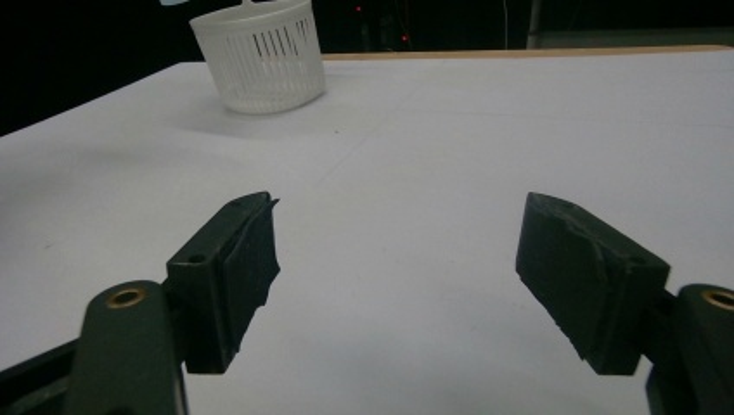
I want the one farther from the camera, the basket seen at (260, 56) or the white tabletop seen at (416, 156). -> The basket.
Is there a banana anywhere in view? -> No, there isn't.
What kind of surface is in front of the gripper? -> It's a flat white tabletop with a dark area behind it.
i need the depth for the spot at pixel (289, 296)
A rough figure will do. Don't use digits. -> One hundred ninety-one millimetres.
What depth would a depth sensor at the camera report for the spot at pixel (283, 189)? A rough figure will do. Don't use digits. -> Two hundred seventy-two millimetres.
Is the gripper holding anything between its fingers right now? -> No, its fingers are open with nothing between them.
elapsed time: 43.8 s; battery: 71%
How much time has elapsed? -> 43.8 s
